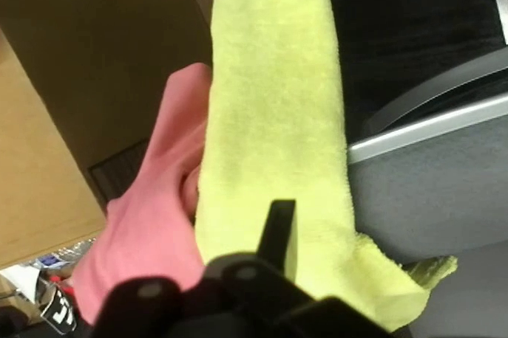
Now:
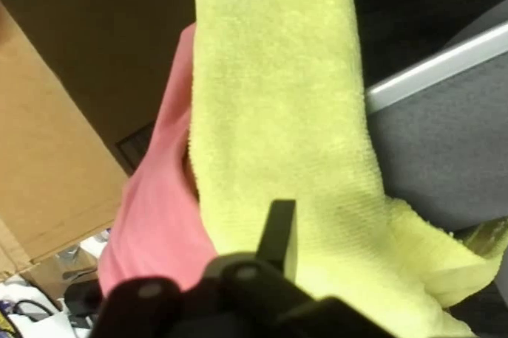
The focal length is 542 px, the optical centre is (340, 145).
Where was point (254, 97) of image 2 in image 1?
[258, 142]
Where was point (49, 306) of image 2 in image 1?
out of view
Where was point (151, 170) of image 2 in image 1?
[142, 193]
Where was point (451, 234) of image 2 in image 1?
[400, 265]
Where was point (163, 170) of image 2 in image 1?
[156, 195]
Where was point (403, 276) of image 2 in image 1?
[362, 296]
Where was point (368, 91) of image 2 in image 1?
[350, 147]
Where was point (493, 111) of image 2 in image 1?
[443, 172]
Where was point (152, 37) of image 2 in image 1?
[128, 73]
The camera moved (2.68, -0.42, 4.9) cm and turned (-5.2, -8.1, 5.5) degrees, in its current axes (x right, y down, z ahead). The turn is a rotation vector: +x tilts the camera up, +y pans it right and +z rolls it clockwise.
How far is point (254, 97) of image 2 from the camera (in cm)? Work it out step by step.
Same point in image 1: (258, 142)
Lens distortion: small
Without the rotation = (258, 142) rotated by (5.2, 8.1, -5.5) degrees = (333, 97)
Disparity in x = 333 - 254 = 79 px
Pixels from centre = 333 - 340 = -7 px
Depth = (focal length · move right - pixels from centre · move ahead) / disparity = (542 · 2.68 - (-7) · 4.9) / 79 = (1452.56 - (-34.3)) / 79 = 1486.86 / 79 = 18.8 cm
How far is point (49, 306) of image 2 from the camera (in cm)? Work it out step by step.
Same point in image 1: out of view, so can't triangulate
Estimated depth ≈ 96.4 cm
